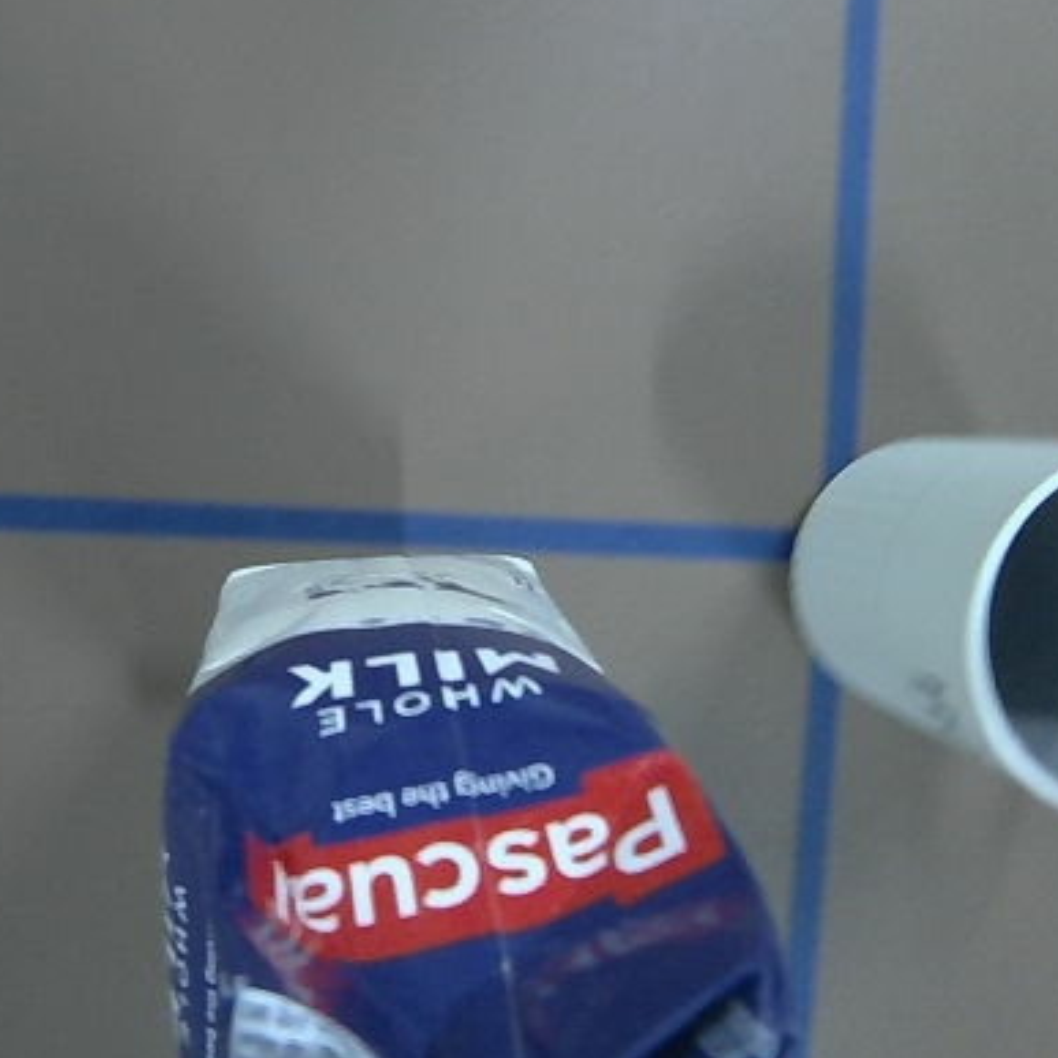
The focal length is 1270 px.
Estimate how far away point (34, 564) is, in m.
0.36
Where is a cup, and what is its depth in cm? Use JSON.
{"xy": [963, 602], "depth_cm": 28.4}
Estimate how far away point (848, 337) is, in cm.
37.4
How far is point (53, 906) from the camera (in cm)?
36.1
